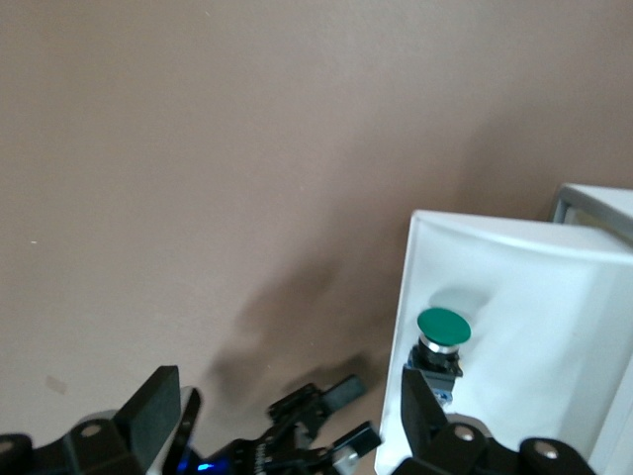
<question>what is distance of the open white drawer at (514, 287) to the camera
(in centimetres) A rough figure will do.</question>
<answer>27 centimetres</answer>
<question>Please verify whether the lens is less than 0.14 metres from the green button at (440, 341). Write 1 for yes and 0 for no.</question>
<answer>0</answer>
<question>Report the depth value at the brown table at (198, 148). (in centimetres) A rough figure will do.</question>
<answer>37 centimetres</answer>
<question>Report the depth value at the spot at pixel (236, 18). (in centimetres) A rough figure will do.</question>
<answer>32 centimetres</answer>
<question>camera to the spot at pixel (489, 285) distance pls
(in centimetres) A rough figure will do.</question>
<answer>27 centimetres</answer>
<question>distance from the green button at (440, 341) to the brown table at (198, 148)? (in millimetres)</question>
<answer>274 millimetres</answer>
